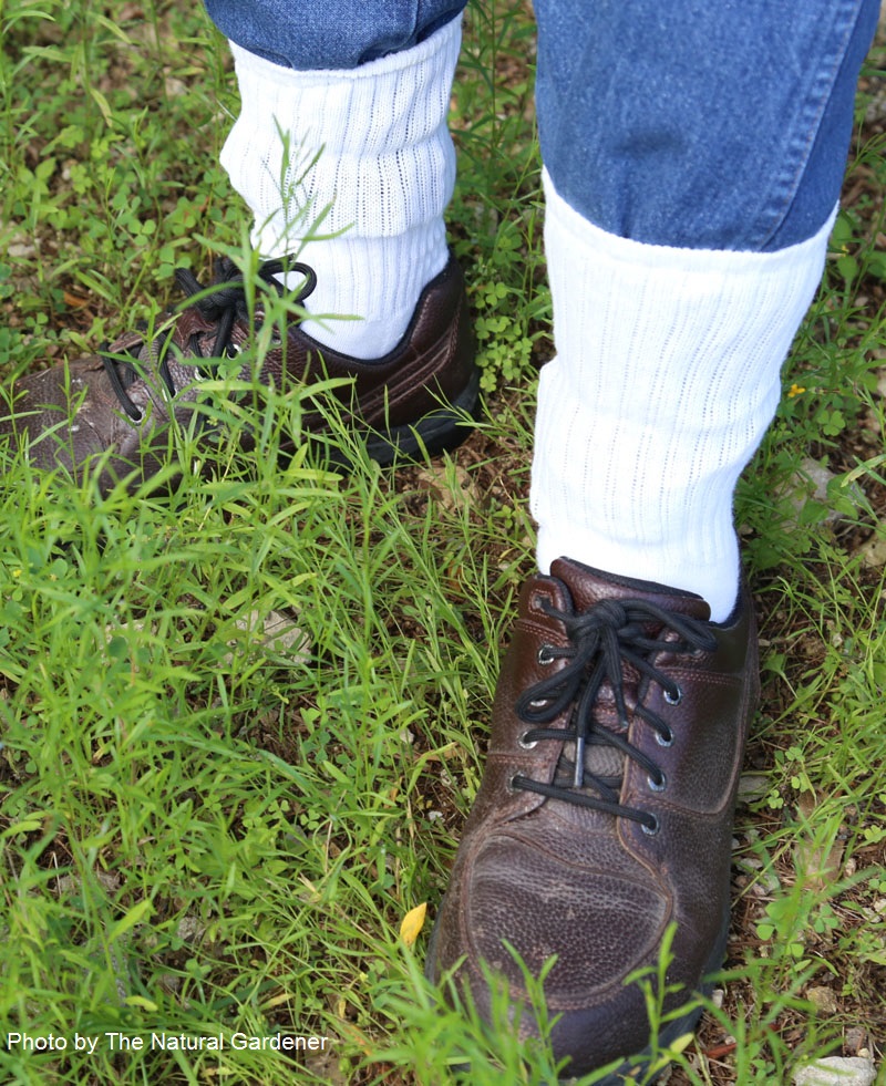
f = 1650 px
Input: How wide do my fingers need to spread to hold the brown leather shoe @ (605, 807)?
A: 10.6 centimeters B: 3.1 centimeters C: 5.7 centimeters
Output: A
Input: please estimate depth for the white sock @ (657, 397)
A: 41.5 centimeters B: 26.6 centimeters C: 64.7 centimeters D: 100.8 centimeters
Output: C
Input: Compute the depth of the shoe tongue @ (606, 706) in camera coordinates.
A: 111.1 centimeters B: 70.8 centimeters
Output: B
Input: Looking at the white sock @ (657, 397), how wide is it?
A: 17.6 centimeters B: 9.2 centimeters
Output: B
